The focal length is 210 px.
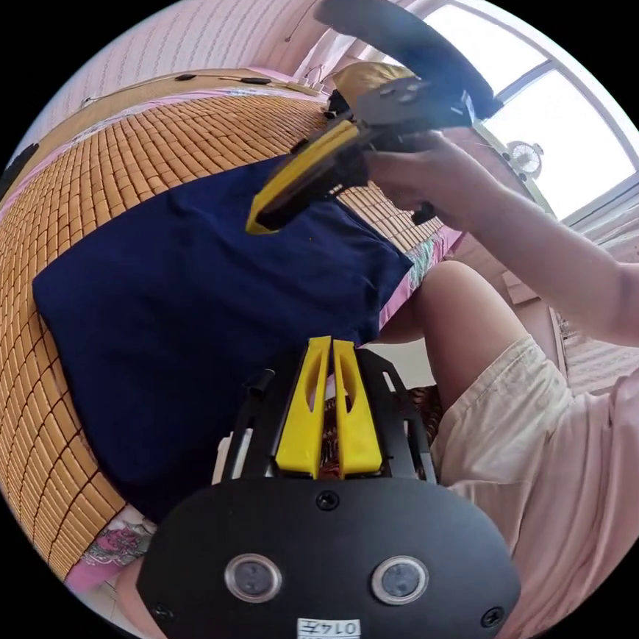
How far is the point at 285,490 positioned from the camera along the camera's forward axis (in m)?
0.04

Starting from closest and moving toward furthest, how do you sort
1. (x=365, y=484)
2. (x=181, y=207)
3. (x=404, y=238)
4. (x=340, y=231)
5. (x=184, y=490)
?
(x=365, y=484) < (x=184, y=490) < (x=181, y=207) < (x=340, y=231) < (x=404, y=238)

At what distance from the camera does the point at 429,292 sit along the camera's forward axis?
16.51 inches

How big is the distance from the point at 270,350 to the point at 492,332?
35.5 cm

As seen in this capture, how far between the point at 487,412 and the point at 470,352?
10.9 cm

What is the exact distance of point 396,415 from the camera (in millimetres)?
71

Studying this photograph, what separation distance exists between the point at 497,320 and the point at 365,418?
0.37m

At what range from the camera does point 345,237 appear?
33.1cm

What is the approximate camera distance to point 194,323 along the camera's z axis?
0.650 ft

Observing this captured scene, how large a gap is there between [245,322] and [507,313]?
0.45 meters

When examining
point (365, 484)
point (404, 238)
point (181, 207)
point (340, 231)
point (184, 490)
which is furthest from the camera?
point (404, 238)

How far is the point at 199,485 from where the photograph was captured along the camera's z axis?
147mm

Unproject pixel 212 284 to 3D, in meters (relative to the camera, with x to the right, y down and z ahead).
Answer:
(-0.122, -0.041, 0.221)

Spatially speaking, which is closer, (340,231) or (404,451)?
(404,451)

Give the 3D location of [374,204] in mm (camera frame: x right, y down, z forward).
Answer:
(124, -272, 435)

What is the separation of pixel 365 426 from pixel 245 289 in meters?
0.21

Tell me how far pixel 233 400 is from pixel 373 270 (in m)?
0.27

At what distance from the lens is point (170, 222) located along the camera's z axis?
8.90 inches

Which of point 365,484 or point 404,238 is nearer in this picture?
point 365,484

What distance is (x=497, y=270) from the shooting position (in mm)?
1302

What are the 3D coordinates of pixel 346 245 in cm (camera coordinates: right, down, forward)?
(4.3, -12.1, 32.5)

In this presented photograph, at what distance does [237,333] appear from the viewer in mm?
212

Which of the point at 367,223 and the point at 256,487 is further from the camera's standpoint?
the point at 367,223
